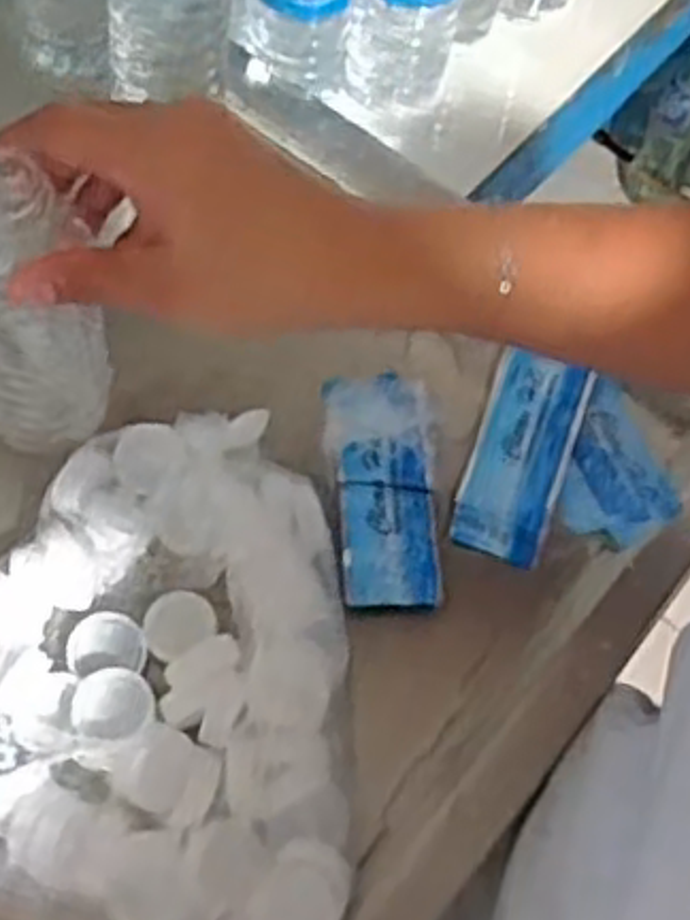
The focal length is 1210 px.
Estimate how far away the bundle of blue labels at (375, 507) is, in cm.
53.4
